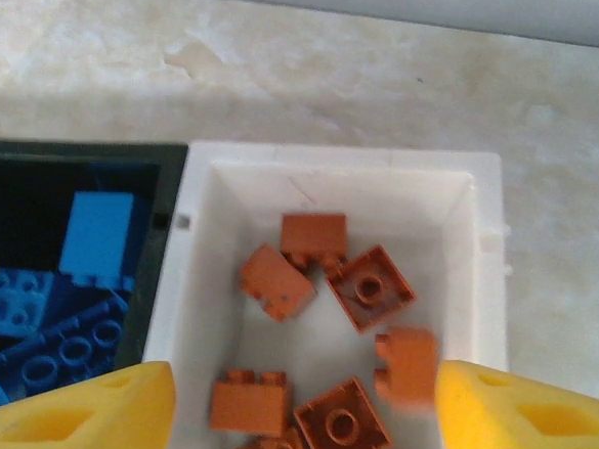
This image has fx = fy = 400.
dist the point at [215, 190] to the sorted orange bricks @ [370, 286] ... 3.3 inches
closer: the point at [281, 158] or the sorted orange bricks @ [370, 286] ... the point at [281, 158]
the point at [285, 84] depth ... 10.4 inches
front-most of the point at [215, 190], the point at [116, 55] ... the point at [215, 190]
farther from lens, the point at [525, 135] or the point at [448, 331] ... the point at [525, 135]
